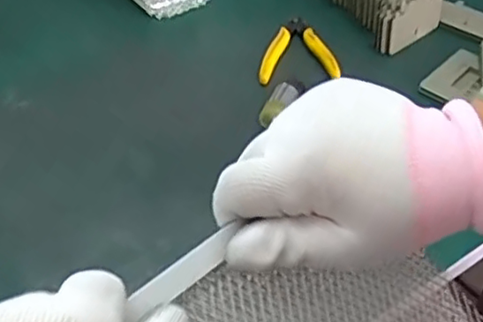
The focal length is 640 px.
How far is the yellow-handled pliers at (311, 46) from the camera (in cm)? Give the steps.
Edge pixels: (258, 69), (341, 69)
Physical span across the line of sight ≈ 8.6 cm
Span in pixels = 341 - 258 = 83 px
Distance from the camera = focal length * physical span / span in pixels = 640 * 8.6 / 83 = 66.3 cm
